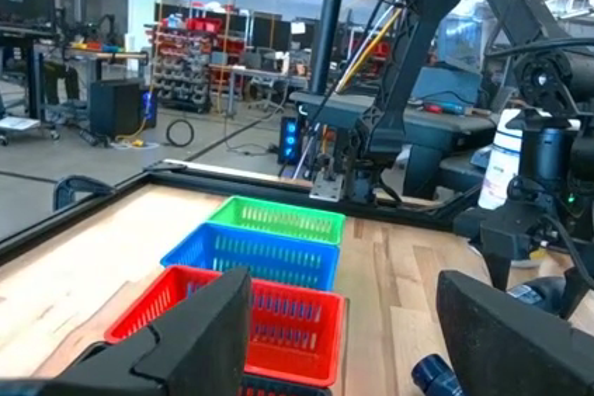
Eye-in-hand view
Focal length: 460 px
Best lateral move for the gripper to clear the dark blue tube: left.
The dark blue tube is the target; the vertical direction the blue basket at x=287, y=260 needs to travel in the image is down.
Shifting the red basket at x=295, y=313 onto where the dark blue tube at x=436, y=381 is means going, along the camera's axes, 10.3 centimeters right, 4.1 centimeters down and 3.8 centimeters back.
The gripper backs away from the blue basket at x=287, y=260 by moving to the right.
